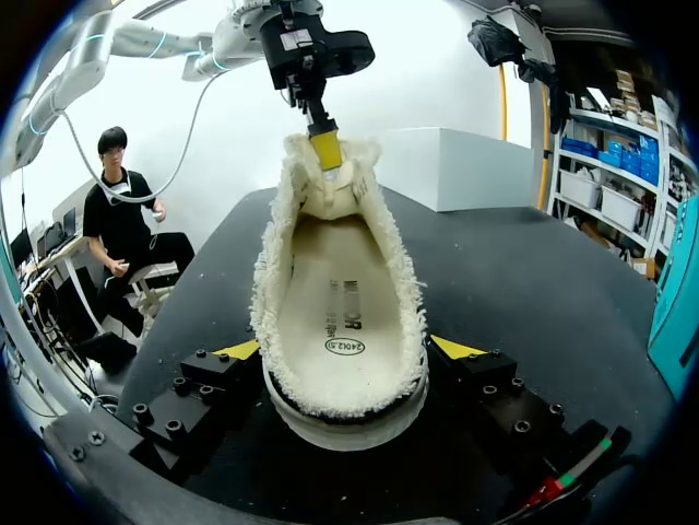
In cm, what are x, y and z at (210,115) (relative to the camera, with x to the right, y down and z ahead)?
(-86.7, -88.8, 101.3)

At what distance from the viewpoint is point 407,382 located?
6.9cm

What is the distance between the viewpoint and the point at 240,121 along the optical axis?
110.5 cm

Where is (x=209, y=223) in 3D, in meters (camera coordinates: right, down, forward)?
(-1.013, -0.259, 1.410)

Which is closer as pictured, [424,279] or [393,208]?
[424,279]

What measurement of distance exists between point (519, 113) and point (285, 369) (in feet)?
7.805

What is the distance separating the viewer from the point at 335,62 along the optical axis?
18.9 cm

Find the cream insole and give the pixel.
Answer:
(343, 305)

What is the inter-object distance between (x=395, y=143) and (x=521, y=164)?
284mm

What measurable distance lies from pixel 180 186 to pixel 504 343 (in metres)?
1.758

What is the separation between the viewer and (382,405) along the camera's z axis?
63 mm

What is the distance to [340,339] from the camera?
3.87 inches

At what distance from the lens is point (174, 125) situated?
95.0 centimetres

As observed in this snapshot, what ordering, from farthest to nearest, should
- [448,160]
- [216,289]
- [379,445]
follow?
[448,160]
[216,289]
[379,445]

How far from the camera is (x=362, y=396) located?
0.066 meters

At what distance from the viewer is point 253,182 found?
1.362 meters

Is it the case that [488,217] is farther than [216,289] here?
Yes

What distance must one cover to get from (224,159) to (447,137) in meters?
1.398
